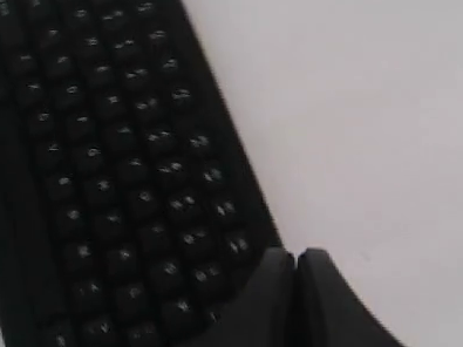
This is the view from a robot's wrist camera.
axial distance tip to the keyboard located at [90, 171]: 178 mm
TCP lateral offset to the keyboard located at [90, 171]: left by 101 mm
